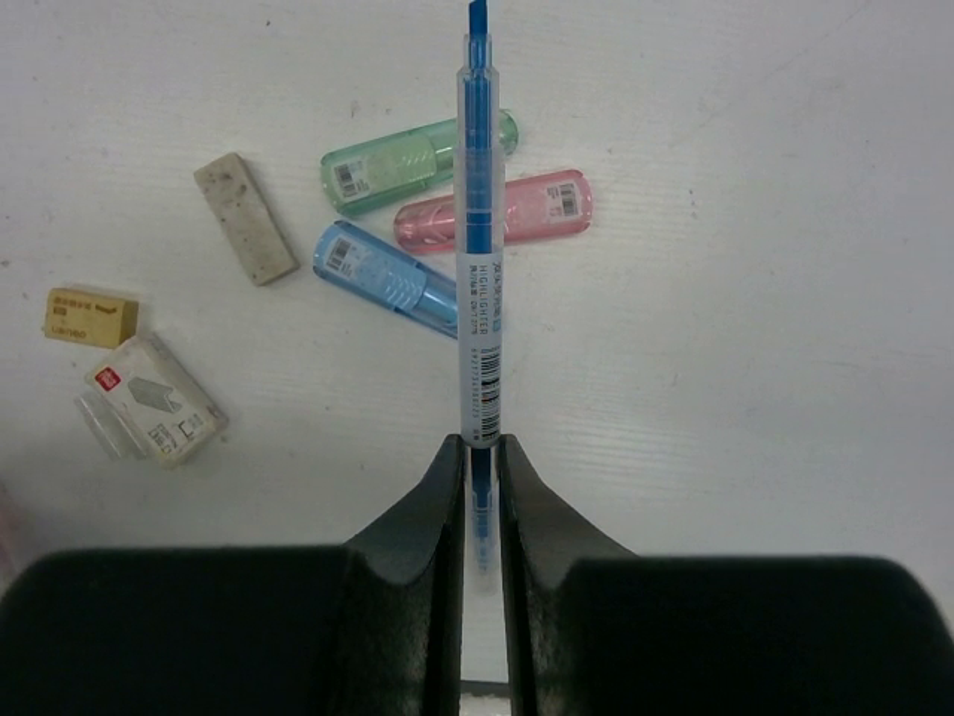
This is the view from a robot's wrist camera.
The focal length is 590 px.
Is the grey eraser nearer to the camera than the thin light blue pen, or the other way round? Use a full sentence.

Comparing the thin light blue pen and the grey eraser, the smaller distance from the camera belongs to the thin light blue pen.

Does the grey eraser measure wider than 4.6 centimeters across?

No

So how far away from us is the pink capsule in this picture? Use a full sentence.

The distance between the camera and the pink capsule comes out to 24.8 centimeters.

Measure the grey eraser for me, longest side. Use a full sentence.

The longest side of the grey eraser is approximately 5.5 centimeters.

